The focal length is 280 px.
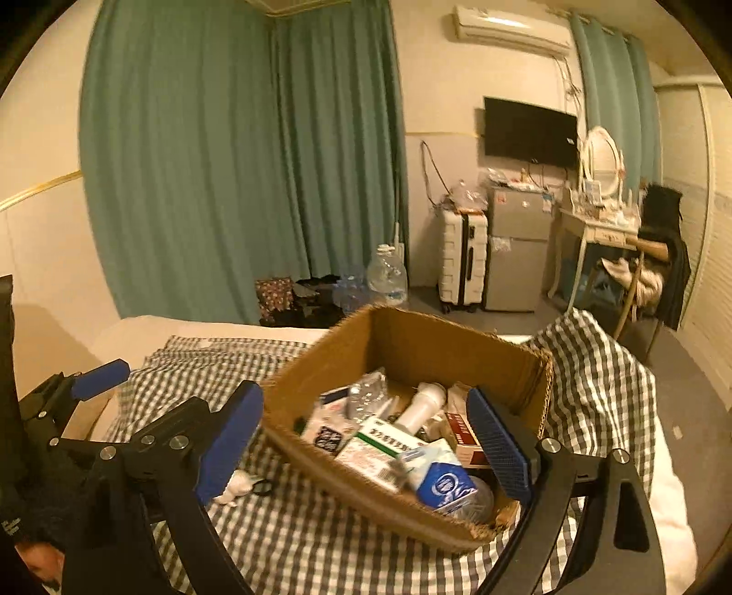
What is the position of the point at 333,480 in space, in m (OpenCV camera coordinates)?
(-0.031, 0.169, 0.239)

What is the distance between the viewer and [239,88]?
1243mm

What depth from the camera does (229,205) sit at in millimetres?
1364

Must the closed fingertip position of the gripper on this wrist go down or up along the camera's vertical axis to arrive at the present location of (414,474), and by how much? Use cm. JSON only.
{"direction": "down", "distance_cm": 11.9}

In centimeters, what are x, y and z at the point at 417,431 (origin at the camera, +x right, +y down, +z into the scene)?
(7.2, 17.1, 36.0)

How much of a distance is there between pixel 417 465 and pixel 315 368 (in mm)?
179

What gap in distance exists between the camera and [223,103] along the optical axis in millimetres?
1152

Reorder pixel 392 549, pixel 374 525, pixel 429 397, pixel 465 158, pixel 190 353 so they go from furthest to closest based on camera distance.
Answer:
1. pixel 465 158
2. pixel 190 353
3. pixel 429 397
4. pixel 374 525
5. pixel 392 549

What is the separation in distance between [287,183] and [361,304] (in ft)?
3.698

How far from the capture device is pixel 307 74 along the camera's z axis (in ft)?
5.230

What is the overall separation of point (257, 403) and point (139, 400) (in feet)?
1.651

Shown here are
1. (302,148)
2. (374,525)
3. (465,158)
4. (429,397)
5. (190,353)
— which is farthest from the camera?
(302,148)

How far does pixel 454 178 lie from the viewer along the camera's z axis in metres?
1.749

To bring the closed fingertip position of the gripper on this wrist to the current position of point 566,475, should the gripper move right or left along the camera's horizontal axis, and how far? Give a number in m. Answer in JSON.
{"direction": "right", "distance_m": 0.059}

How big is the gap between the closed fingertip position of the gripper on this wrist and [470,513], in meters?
0.193

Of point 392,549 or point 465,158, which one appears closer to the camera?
point 392,549

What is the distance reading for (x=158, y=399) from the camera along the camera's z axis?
1.387 feet

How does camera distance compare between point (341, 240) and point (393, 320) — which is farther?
point (341, 240)

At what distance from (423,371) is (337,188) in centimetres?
189.5

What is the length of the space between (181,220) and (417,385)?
1235 mm

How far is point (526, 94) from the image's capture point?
4.241 feet

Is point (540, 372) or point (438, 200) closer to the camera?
point (540, 372)

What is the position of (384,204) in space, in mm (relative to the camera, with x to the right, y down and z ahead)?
(145, -768, 2005)

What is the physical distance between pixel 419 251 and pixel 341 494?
1.958 m

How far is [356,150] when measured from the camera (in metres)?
1.844

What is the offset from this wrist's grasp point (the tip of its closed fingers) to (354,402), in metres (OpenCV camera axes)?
(-0.015, 0.084, 0.217)

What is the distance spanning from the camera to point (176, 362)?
0.540m
